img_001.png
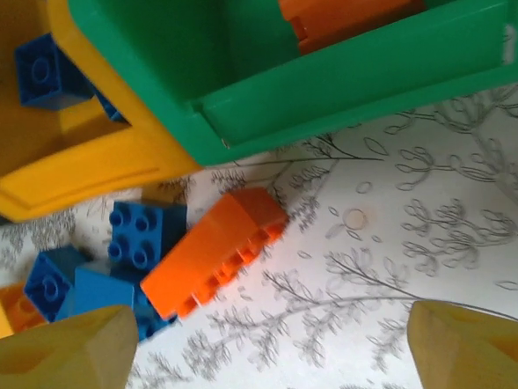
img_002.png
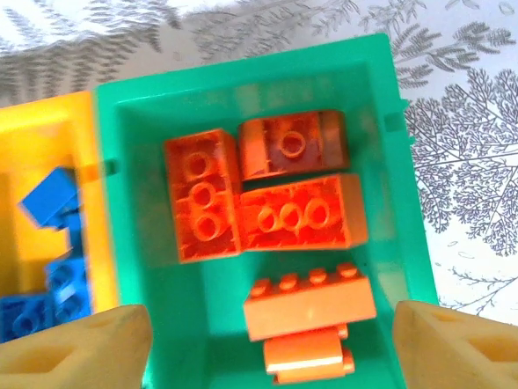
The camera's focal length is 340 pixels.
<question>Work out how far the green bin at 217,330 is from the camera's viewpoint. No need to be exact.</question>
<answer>Roughly 21 cm</answer>
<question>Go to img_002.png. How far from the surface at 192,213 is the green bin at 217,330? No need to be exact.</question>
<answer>Roughly 8 cm</answer>
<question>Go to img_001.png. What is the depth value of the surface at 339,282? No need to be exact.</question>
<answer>Roughly 15 cm</answer>
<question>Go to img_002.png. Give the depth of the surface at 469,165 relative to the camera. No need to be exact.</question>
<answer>Roughly 19 cm</answer>
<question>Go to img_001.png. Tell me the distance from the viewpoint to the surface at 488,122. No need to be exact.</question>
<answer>Roughly 12 cm</answer>
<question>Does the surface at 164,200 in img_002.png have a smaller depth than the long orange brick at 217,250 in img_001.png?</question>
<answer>No</answer>
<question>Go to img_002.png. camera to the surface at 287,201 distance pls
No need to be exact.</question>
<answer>Roughly 17 cm</answer>
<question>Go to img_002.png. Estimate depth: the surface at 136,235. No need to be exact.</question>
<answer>Roughly 14 cm</answer>
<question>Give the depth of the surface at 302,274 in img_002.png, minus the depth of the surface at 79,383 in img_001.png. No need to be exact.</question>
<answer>13 cm</answer>
